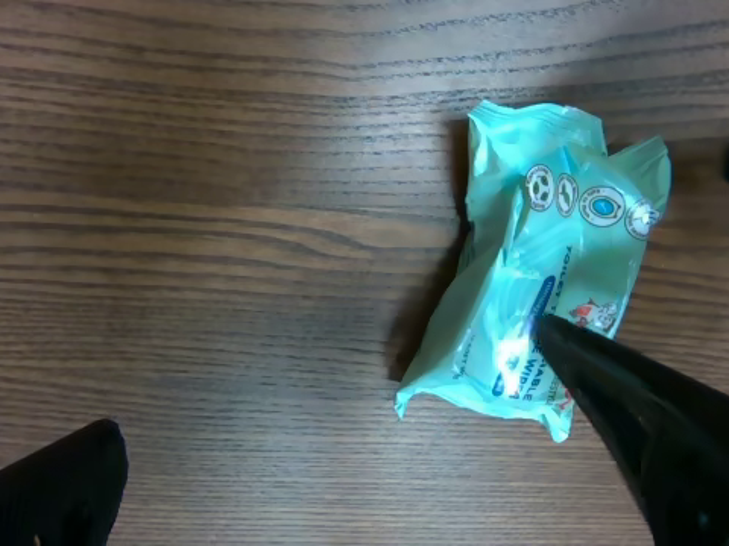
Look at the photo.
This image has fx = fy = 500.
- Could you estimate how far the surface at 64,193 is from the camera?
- Approx. 17.8 centimeters.
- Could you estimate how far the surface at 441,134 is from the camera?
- Approx. 18.1 centimeters.
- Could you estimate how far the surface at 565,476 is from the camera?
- Approx. 23.3 centimeters.
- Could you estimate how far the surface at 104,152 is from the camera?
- Approx. 17.5 centimeters.
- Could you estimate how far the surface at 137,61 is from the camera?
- Approx. 16.7 centimeters.
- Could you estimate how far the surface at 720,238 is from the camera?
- Approx. 20.2 centimeters.
